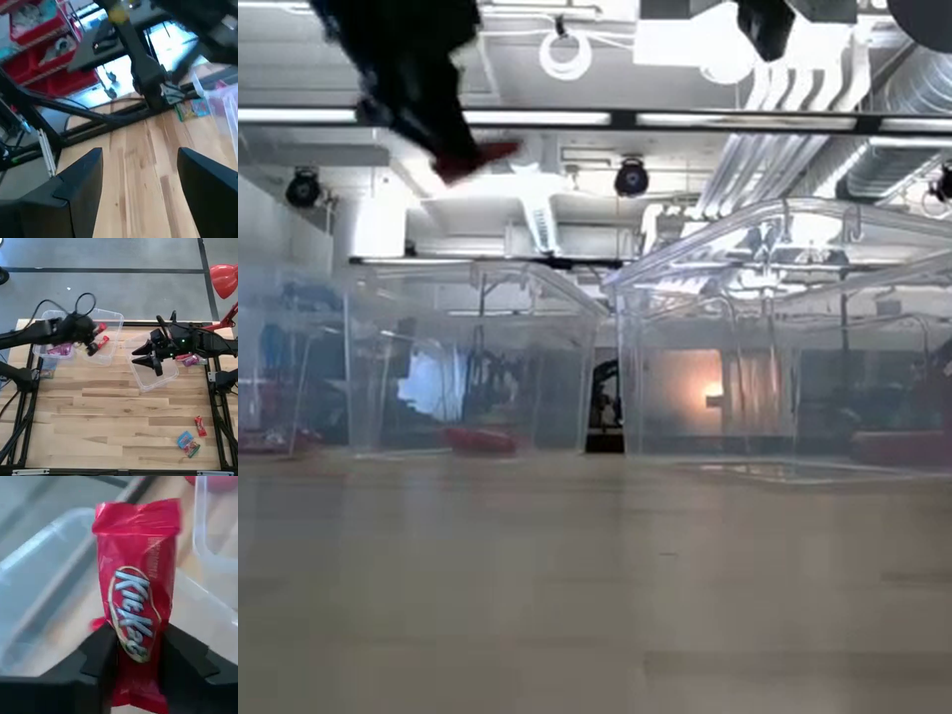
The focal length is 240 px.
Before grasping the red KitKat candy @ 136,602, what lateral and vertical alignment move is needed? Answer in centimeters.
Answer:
left: 0.3cm, up: 2.3cm
